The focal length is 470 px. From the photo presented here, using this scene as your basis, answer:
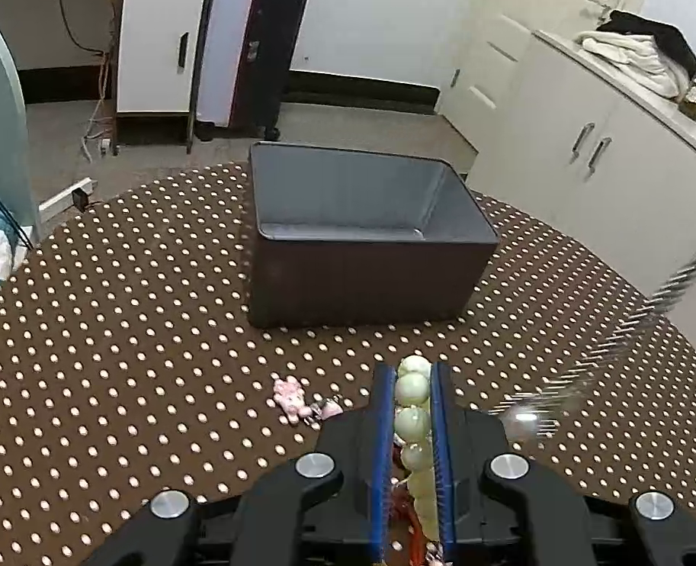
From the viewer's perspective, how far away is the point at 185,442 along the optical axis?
20.6 cm

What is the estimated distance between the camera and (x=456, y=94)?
7.644ft

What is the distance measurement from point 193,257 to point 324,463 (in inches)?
9.25

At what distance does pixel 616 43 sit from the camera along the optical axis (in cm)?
109.5

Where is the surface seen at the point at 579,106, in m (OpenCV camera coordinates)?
(0.595, -0.461, 1.060)

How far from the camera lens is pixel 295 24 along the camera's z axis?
1462 mm

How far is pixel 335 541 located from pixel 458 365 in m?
0.223

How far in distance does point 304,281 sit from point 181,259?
0.094m

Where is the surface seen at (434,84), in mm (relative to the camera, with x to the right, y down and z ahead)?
(460, -1095, 2408)

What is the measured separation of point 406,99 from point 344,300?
2381 mm

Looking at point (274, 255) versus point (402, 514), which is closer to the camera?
point (402, 514)

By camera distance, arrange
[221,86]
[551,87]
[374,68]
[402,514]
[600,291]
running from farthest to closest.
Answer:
[374,68] → [221,86] → [551,87] → [600,291] → [402,514]

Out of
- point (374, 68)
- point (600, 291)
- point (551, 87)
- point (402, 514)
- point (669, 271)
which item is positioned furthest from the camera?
point (374, 68)

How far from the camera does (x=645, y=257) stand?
3.058ft

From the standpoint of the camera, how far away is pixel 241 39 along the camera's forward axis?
1.435 metres

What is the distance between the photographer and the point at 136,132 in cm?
161.9

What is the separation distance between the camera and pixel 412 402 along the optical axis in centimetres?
12.1

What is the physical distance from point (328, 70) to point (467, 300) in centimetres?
217.6

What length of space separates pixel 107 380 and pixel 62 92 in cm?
208.9

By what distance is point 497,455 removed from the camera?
0.078m

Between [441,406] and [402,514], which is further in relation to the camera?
[402,514]

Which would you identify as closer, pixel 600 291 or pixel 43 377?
pixel 43 377

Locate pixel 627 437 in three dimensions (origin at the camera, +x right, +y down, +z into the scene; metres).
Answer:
(0.181, 0.106, 0.260)
